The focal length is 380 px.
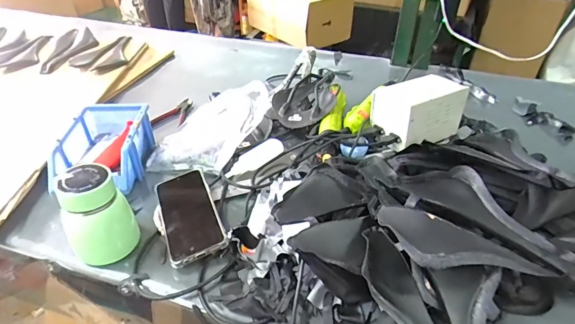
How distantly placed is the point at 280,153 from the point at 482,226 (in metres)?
0.334

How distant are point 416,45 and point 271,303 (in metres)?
0.803

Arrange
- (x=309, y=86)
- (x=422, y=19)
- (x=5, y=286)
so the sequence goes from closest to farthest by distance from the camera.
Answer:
(x=309, y=86) → (x=422, y=19) → (x=5, y=286)

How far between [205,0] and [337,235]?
2.295m

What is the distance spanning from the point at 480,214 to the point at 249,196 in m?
0.321

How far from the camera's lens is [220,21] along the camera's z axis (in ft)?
7.862

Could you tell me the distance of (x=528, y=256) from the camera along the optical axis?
1.410ft

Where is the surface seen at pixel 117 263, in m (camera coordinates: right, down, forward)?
(-0.233, 0.139, 0.517)

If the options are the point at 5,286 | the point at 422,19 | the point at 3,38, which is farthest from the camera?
the point at 5,286

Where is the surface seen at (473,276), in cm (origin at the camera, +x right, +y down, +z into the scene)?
(21.6, 13.3, 43.9)

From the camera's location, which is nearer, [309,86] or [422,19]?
[309,86]

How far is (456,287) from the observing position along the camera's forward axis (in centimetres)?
43.3

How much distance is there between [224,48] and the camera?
1.083 metres

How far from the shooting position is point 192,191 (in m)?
0.575

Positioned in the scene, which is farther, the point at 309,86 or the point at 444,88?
the point at 309,86

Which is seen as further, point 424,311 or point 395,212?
point 395,212

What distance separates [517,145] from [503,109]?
0.269m

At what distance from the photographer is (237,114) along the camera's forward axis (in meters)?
0.625

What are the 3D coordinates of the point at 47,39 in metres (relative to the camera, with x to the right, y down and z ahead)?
(-0.647, -0.329, 1.018)

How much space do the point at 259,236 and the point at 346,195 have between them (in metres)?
0.131

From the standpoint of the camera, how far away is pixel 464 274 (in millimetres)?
441

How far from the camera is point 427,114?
0.657 meters

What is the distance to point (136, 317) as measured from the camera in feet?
2.563
